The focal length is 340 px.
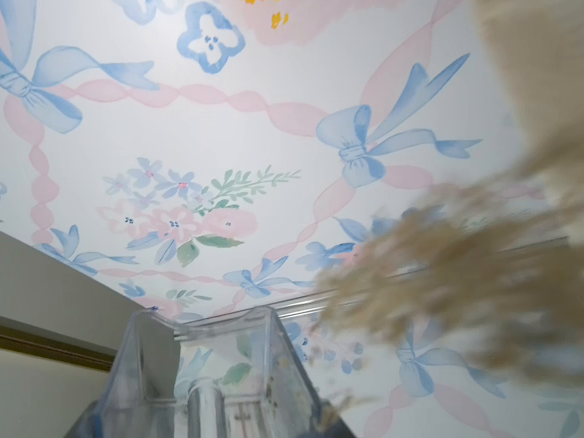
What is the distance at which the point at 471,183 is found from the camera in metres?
0.54

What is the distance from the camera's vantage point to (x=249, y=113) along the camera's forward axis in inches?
15.21

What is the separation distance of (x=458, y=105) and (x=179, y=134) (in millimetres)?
316

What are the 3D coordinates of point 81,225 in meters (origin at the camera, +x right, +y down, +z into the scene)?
(-0.347, 0.010, 0.494)

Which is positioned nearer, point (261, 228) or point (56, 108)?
point (56, 108)

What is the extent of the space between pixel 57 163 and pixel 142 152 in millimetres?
117

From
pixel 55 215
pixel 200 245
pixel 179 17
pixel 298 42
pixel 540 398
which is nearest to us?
pixel 179 17

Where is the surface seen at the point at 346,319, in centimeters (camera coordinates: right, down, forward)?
(11.0, 20.9, 78.8)

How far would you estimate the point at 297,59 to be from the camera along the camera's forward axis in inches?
13.56

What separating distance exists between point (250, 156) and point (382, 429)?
1.791 feet

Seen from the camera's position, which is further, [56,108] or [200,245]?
[200,245]

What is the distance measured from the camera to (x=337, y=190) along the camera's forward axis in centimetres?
51.3

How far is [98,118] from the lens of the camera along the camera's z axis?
353 mm

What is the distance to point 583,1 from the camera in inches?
6.16

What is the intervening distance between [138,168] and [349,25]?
291 mm

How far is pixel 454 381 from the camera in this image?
68.2 cm

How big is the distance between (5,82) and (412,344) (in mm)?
772

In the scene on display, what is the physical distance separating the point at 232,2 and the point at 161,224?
0.34m

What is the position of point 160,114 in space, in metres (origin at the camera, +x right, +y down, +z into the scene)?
(-0.152, -0.113, 0.365)

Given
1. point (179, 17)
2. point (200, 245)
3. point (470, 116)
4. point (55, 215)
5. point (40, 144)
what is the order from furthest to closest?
point (200, 245)
point (55, 215)
point (470, 116)
point (40, 144)
point (179, 17)

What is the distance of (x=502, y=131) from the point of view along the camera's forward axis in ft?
1.52

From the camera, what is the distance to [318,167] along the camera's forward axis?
471mm

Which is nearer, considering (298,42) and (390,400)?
(298,42)
